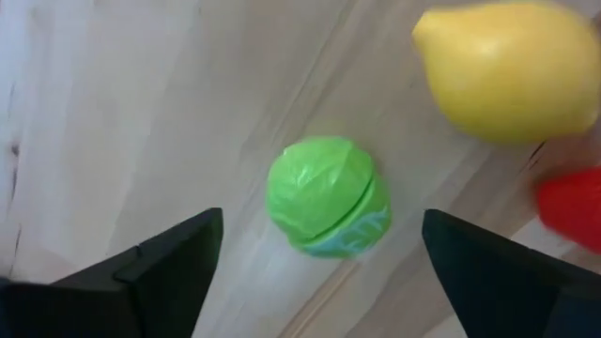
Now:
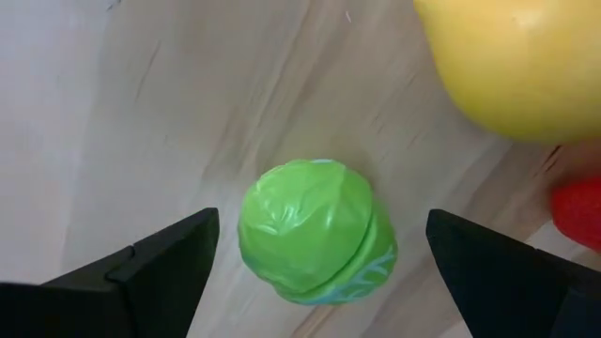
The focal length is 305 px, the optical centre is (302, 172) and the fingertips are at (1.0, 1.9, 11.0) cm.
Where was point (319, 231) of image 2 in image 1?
[327, 185]
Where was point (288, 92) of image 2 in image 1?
[316, 86]
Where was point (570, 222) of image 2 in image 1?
[554, 216]
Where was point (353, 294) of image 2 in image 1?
[352, 243]
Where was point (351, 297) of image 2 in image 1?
[351, 246]
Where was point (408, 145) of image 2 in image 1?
[407, 140]
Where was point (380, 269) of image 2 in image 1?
[376, 225]
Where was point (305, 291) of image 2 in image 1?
[314, 236]
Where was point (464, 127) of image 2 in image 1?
[451, 130]
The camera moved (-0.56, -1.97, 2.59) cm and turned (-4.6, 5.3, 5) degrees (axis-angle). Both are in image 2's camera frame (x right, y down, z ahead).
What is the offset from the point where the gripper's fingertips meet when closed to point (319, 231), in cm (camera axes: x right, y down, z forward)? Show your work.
Same point in image 1: (327, 185)
Lens distortion: small
With the camera's turn undone = (327, 185) rotated by (4.6, -5.3, -5) degrees = (299, 160)
Shift in y = 160 - 231 = -71 px
Pixels from centre = 160 - 172 = -12 px
Depth = (focal length * move down - pixels from centre * move ahead) / shift = (305 * (-1.97) - (-12) * 2.59) / (-71) = (-600.85 - (-31.08)) / (-71) = -569.77 / (-71) = 8.0 cm
Right of the camera = (x - centre x) * depth / focal length = (319 - 302) * 8.0 / 305 = 0.4 cm
Down from the camera = (y - centre y) * depth / focal length = (231 - 172) * 8.0 / 305 = 1.5 cm
From the fingertips = (right, down, depth) - fingertips = (0.4, 1.5, 8.0) - (1.0, 1.9, 11.0) = (-0.6, -0.4, -3.0) cm
Is that point where the fingertips would close? maybe
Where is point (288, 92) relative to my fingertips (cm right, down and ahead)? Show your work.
Same point in image 1: (316, 86)
Lens distortion: small
With the camera's turn undone = (316, 86) rotated by (4.6, -5.3, -5) degrees = (279, 59)
Shift in y = 59 - 92 = -33 px
Pixels from centre = 59 - 172 = -113 px
Depth = (focal length * move down - pixels from centre * move ahead) / shift = (305 * (-1.97) - (-113) * 2.59) / (-33) = (-600.85 - (-292.67)) / (-33) = -308.18 / (-33) = 9.3 cm
Right of the camera = (x - centre x) * depth / focal length = (288 - 302) * 9.3 / 305 = -0.4 cm
Down from the camera = (y - centre y) * depth / focal length = (92 - 172) * 9.3 / 305 = -2.4 cm
From the fingertips = (right, down, depth) - fingertips = (-0.4, -2.4, 9.3) - (1.0, 1.9, 11.0) = (-1.4, -4.3, -1.7) cm
Is that point where the fingertips would close? no
